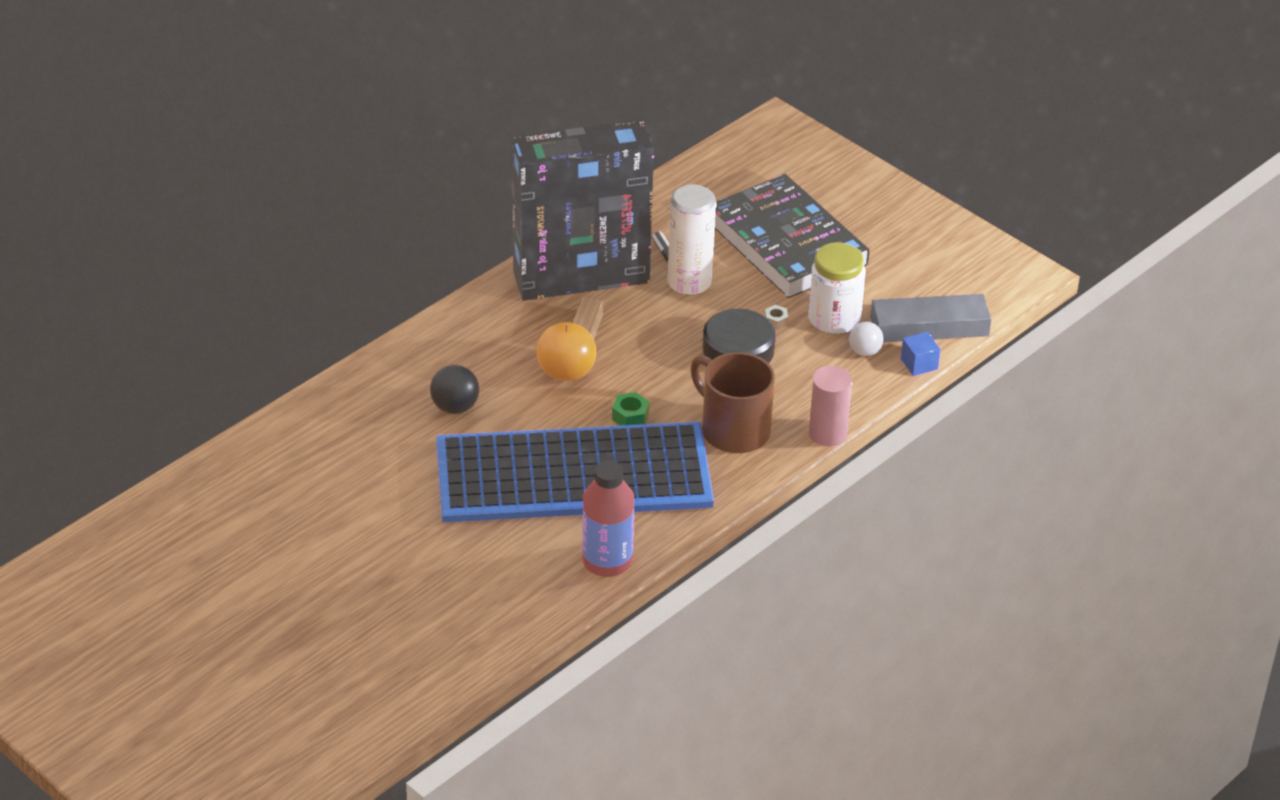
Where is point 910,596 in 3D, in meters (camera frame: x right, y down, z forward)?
(0.255, 0.186, 2.711)

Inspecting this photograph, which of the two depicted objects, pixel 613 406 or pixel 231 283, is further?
pixel 231 283

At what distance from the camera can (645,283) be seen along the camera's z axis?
3.469 metres

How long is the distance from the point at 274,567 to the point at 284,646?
117 mm

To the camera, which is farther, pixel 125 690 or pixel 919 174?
pixel 919 174

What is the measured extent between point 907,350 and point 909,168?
134.5cm

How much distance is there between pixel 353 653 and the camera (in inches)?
118.80

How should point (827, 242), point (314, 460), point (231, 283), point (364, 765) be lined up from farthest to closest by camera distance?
point (231, 283)
point (827, 242)
point (314, 460)
point (364, 765)

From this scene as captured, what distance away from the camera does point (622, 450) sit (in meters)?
3.232

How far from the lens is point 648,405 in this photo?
3.285 metres

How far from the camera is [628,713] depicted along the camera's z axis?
241.6 centimetres

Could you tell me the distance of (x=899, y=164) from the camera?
15.291 feet

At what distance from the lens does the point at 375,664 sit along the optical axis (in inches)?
118.38

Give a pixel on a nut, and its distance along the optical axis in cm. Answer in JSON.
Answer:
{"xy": [630, 404], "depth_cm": 329.8}

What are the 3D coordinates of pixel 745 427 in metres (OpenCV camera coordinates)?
(0.119, 0.031, 3.228)

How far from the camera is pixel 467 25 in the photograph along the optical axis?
4.921m

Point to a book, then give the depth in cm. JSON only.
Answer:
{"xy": [781, 231], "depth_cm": 351.0}

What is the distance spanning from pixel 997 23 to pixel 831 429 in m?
1.885

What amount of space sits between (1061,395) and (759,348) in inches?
26.01
